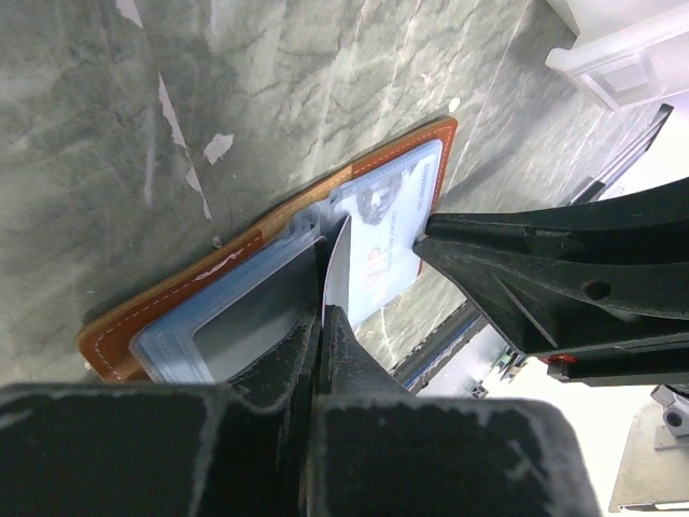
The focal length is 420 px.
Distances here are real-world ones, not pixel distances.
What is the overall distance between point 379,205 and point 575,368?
0.411ft

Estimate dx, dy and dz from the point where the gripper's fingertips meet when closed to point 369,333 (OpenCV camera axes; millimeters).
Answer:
(15, 26, 115)

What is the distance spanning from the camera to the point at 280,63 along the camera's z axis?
0.109 m

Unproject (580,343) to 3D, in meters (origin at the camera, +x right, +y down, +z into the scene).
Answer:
(0.103, 0.036, 0.182)

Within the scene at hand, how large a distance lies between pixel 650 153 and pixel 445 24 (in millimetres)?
657

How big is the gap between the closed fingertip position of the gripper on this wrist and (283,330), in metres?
0.026

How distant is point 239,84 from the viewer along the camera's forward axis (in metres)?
0.104

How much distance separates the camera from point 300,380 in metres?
0.081

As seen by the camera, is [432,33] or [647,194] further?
[647,194]

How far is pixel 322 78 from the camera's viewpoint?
0.121 m

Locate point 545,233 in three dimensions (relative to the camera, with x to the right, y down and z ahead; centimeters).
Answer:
(8.9, -1.2, 18.5)

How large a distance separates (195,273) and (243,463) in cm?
9.0

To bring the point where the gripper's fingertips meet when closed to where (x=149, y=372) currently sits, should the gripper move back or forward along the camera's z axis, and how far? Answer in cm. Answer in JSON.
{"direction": "back", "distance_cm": 2.5}

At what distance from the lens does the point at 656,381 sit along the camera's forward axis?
171 mm

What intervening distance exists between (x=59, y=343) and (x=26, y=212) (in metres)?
0.040

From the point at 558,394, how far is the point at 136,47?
3.136 ft

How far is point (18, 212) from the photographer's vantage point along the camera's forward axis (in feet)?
0.280

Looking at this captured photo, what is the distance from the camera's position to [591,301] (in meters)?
0.158

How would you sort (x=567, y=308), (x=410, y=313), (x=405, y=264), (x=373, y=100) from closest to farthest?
(x=373, y=100) < (x=567, y=308) < (x=405, y=264) < (x=410, y=313)

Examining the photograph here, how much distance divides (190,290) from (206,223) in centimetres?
2.1

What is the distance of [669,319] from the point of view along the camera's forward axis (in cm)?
15.1

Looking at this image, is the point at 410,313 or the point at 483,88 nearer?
the point at 483,88

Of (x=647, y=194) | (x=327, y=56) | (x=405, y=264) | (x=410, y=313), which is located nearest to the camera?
(x=327, y=56)

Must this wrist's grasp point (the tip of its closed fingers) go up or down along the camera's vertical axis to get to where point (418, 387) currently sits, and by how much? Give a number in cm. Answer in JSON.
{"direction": "down", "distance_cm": 10.7}

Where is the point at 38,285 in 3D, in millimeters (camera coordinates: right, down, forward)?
(-71, 6, 97)

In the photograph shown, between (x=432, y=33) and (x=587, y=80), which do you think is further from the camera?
(x=587, y=80)

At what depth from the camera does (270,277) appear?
0.450 feet
